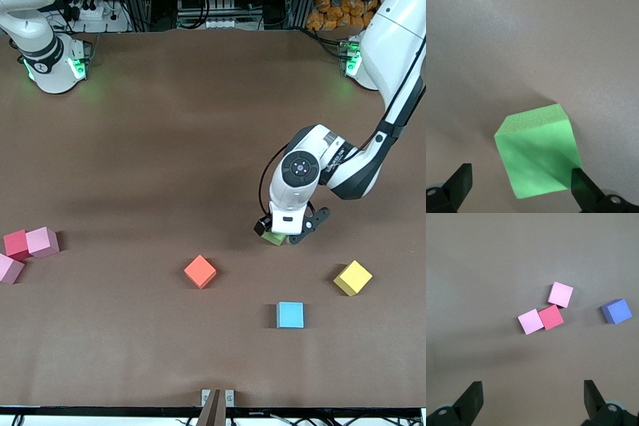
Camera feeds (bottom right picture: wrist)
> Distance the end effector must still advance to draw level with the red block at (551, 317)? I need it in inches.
14.0 inches
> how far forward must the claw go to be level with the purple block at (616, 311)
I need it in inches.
14.2 inches
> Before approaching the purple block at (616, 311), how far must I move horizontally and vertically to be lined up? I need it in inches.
Right 9.0 inches, up 1.8 inches
